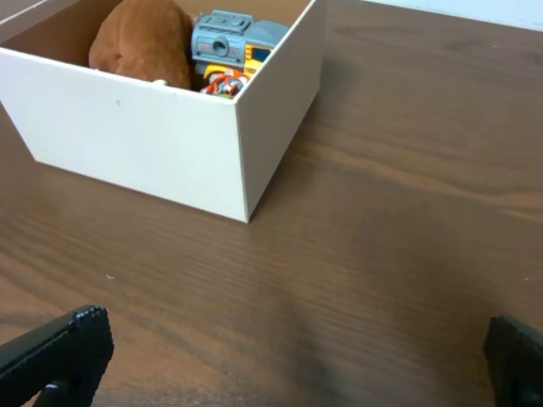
> To line the hand up with the brown plush seen at column 138, row 35, how far left or right, and how far up or down, in inches?
left by 4.9 inches and up by 2.2 inches
> Where is the container seen at column 138, row 129 left-right relative to the gripper fingers, and how far, in inches?
left by 3.8 inches
> If the hand keeps moving straight where it points, how far until the fingertips are level with the container seen at column 138, row 129, in inches?
6.6 inches
> Tell me the along-axis distance from the gripper's tips to the brown plush seen at column 138, row 35. I need it in inches.
10.4 inches
